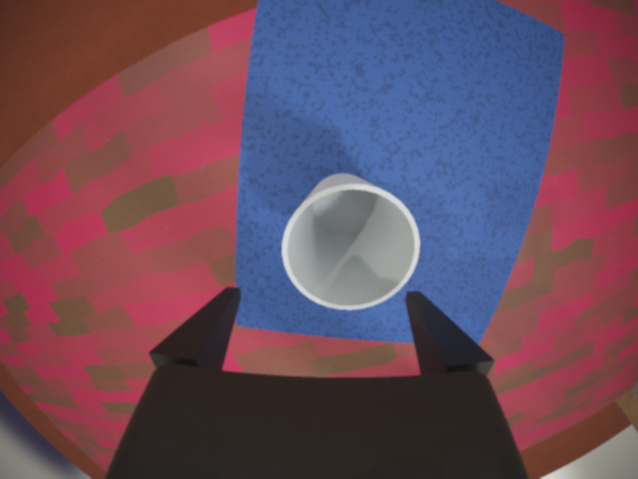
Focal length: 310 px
Prompt: Could you work out how far sideways the hand needs to shift to line up with the cup (meters)? No need to be exact.
Response: Right by 0.02m.

Prompt: Estimate how much forward motion is left before the fingertips draw even with pixel (435, 48). Use meters. No need to be exact.
Response: 0.15m.

Prompt: How far are the gripper fingertips from pixel (176, 251) (meters)? No need to be exact.
Response: 0.21m.

